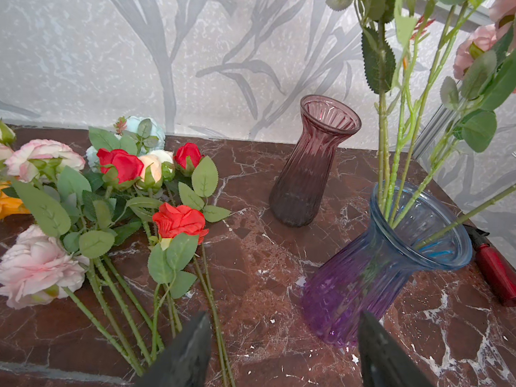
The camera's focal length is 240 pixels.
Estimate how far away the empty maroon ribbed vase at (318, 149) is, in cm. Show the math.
Physical size: about 22.3 cm
Opposite edges: (293, 226), (335, 100)
Size in pixels = sqrt((335 - 293)^2 + (226 - 100)^2) = 133 px
Distance = focal length * physical size / size in pixels = 240 * 22.3 / 133 = 40.2 cm
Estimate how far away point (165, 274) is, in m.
0.304
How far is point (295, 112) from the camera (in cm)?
64.7
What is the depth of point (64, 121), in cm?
50.7
